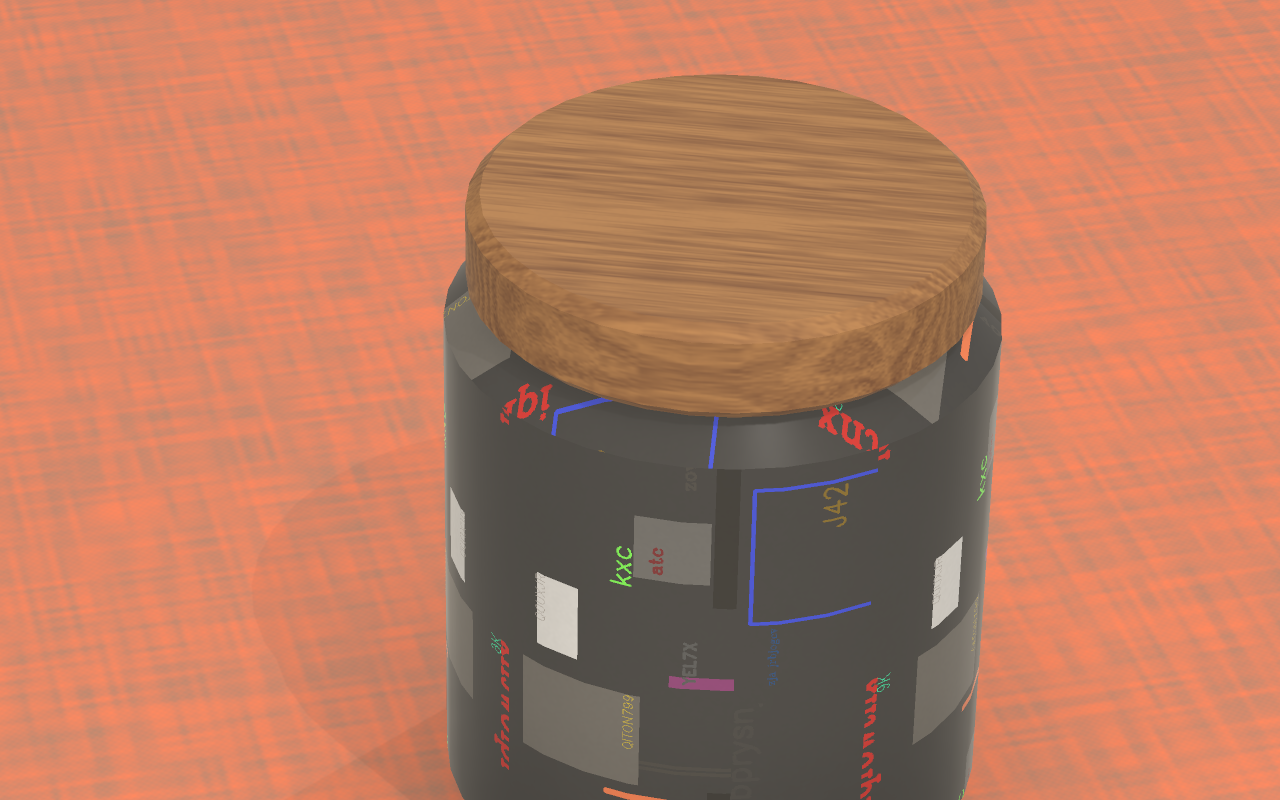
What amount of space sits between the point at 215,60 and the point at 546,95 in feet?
0.215

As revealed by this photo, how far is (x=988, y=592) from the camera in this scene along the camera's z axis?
28.81 inches

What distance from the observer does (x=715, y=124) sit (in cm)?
65.2

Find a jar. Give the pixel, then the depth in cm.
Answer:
(718, 451), 61.3 cm

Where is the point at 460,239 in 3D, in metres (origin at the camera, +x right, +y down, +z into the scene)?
(-0.033, -0.029, 0.823)

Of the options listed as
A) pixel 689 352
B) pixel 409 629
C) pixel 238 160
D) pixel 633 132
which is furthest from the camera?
pixel 238 160

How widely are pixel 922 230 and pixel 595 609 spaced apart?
0.069 meters

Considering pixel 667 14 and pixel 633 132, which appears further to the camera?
pixel 667 14

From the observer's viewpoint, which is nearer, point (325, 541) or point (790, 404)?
point (790, 404)

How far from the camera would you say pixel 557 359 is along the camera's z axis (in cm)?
61.7

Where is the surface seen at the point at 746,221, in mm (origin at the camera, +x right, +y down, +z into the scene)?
(15, -25, 629)

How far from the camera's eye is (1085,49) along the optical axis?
88.7 centimetres

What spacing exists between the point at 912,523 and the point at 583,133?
0.074 metres

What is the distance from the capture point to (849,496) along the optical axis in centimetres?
62.0

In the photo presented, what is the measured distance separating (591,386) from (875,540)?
0.046 metres

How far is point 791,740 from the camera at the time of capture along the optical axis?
0.639 meters

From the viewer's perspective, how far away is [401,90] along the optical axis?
0.869 m

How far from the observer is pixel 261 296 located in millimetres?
805
